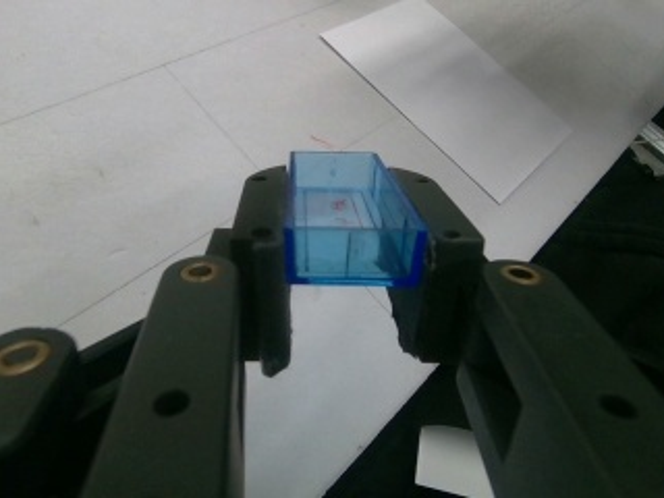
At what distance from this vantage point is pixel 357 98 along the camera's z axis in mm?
259

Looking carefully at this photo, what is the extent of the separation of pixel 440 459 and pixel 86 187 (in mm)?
190

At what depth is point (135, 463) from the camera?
45mm

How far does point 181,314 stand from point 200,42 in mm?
219

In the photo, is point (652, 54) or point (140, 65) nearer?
point (140, 65)

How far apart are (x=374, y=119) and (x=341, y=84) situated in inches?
1.15

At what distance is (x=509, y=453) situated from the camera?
0.07m

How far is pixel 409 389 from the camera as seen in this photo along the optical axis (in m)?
0.19

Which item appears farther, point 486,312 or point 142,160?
point 142,160

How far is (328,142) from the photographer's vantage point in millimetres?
237

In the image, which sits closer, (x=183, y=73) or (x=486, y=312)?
(x=486, y=312)

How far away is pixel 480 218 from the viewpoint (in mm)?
246

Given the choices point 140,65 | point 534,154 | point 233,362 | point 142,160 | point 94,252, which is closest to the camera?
point 233,362

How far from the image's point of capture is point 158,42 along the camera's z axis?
232 millimetres

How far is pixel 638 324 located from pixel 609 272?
0.104ft

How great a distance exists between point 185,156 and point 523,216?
0.18 m

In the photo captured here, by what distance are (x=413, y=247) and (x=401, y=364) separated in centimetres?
11.5

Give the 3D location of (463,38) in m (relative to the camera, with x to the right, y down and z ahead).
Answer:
(0.092, -0.148, 0.321)

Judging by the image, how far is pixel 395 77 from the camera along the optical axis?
278mm

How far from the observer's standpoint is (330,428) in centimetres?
17.1

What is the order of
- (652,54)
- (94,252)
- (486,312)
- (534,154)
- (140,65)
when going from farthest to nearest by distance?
(652,54) → (534,154) → (140,65) → (94,252) → (486,312)

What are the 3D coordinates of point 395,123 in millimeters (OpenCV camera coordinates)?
(36, -72, 260)

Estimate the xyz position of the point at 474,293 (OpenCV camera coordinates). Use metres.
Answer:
(0.027, 0.009, 0.089)
